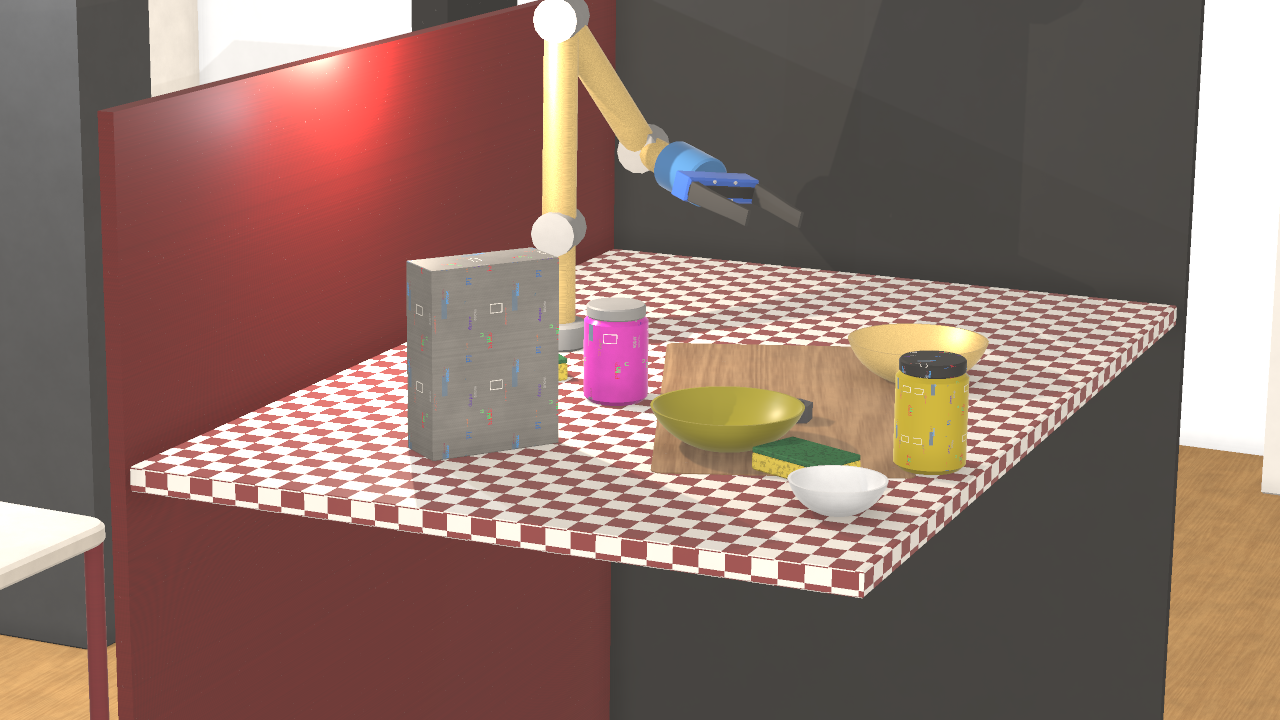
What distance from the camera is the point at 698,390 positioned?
3.416 m

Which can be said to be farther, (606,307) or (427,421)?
(606,307)

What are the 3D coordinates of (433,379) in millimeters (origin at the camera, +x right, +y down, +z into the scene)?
(-229, 22, 3246)

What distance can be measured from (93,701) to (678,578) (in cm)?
89.8

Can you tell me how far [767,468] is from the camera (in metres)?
3.228

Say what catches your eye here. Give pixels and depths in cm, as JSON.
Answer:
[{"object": "jar", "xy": [931, 412], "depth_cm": 320.9}, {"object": "bowl", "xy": [837, 488], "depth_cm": 313.8}]

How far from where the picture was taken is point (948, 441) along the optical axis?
3220 millimetres

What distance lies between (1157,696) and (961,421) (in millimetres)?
1134

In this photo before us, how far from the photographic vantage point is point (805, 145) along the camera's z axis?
4.239 meters

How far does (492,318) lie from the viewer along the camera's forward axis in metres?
3.268

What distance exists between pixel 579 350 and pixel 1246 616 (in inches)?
76.60

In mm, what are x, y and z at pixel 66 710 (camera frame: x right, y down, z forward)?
(-930, 568, 4740)

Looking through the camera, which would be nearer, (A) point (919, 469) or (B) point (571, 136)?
(A) point (919, 469)

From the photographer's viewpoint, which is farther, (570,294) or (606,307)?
(570,294)

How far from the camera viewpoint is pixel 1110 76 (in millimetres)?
4035

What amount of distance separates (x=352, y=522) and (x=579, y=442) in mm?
334

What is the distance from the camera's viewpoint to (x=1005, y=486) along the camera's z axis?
4.230m

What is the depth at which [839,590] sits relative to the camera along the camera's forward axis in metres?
2.918
